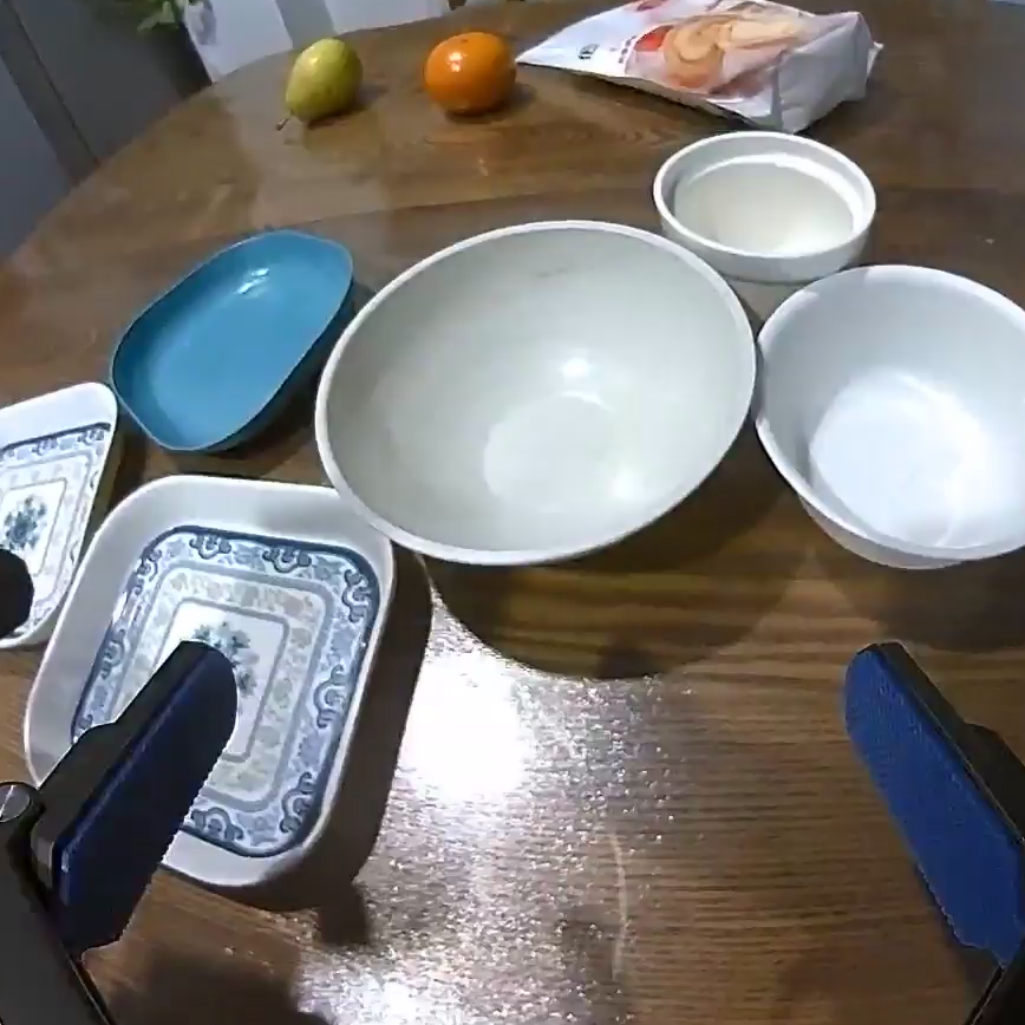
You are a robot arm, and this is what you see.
- the large white bowl at (531,392) how wide
[cm]
- 14.2 centimeters
- For my depth test, please say which of the blue oval dish at (236,339) and the patterned square plate at (268,574) is the farther object.
- The blue oval dish
- Could you tell me how far apart the blue oval dish at (236,339) and the large white bowl at (531,392) really are, in cm?
- 17.5 centimeters
